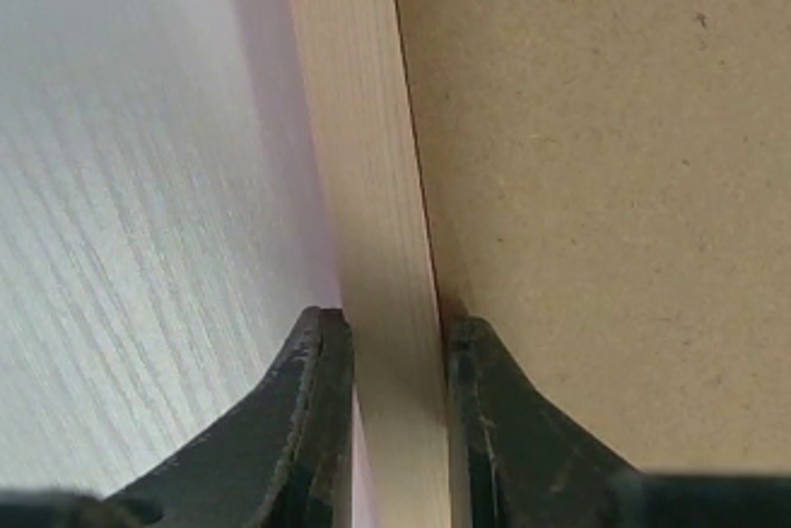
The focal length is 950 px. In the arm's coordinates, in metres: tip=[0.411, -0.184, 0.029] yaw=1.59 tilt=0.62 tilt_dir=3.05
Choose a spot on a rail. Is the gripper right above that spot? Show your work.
Rail: pixel (399, 350)
Spot straight below the gripper: (400, 338)
Gap right in the picture ≈ 0.000 m
Gap up in the picture ≈ 0.000 m
Picture right, in the arm's axes = (cos(yaw), sin(yaw)) = (cos(1.59), sin(1.59)) = (-0.019, 1.000)
Picture up, in the arm's axes = (-sin(yaw), cos(yaw)) = (-1.000, -0.019)
Move = gap right * picture right + gap up * picture up = 0.000 * (-0.019, 1.000) + 0.000 * (-1.000, -0.019) = (0.000, 0.000) m
Goal = tip + move = (0.411, -0.184) + (0.000, 0.000) = (0.411, -0.184) m
Distance to move = sqrt(0.000^2 + 0.000^2) = 0.000 m
Lined up (within 0.02 m)? 0.000 < 0.02, so yes
